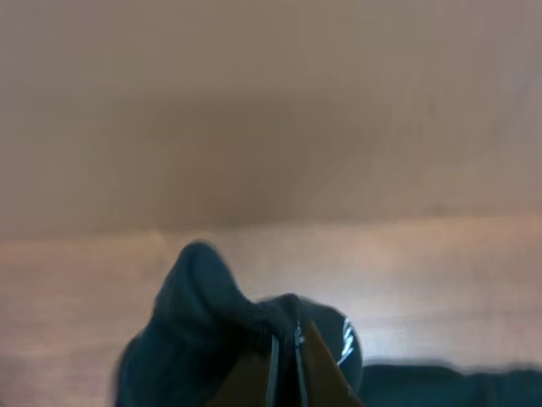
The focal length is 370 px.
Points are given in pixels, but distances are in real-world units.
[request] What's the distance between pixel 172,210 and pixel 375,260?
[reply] The straight-line distance between pixel 172,210 and pixel 375,260 is 303mm.
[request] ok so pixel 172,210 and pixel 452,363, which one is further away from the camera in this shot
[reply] Ranking pixel 172,210 and pixel 452,363 by depth, the farther comes out as pixel 172,210.
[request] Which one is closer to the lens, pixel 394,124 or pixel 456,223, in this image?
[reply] In the comparison between pixel 394,124 and pixel 456,223, the closer to the camera is pixel 394,124.
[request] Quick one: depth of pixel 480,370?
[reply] Pixel 480,370 has a depth from the camera of 441mm.
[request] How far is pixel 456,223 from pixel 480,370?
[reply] The direct distance between pixel 456,223 and pixel 480,370 works out to 213mm.
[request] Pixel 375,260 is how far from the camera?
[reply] The camera sees pixel 375,260 at a depth of 525mm.
